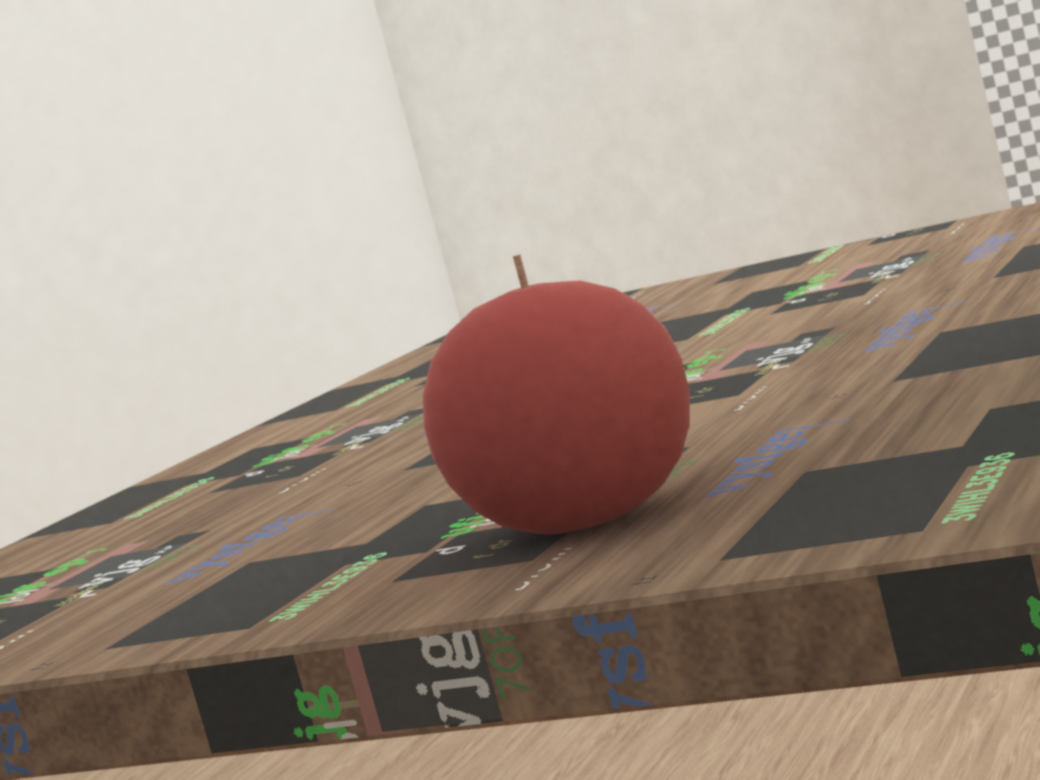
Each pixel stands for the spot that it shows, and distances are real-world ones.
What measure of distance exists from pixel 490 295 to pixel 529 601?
395.8 cm

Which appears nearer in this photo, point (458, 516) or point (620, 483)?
point (620, 483)

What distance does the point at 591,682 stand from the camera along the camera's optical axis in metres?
0.49

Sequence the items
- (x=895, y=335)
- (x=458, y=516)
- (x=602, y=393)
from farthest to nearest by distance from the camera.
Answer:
(x=895, y=335) > (x=458, y=516) > (x=602, y=393)

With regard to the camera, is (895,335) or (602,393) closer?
(602,393)

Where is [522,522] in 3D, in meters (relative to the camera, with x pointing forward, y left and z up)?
(0.561, -0.001, -0.039)

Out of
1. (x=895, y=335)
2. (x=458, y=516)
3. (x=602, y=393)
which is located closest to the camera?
(x=602, y=393)

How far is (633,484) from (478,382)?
54 mm

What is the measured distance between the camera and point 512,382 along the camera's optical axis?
1.776 feet

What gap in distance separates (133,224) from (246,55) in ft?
1.68

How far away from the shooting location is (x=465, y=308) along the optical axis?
4.51 metres

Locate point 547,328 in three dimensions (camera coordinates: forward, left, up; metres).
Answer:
(0.546, -0.008, 0.018)

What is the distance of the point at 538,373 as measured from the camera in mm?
540

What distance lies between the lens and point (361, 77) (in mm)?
4375

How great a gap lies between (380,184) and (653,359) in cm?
387.6

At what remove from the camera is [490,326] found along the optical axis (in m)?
0.55

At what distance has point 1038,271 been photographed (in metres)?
0.85

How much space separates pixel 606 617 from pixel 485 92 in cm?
388.2

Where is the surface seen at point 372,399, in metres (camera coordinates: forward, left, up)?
(1.020, 0.079, -0.005)

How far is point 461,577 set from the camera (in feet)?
1.83

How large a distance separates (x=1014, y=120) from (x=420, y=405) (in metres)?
2.56

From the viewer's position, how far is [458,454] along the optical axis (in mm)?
555

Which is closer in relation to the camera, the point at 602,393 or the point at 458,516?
the point at 602,393
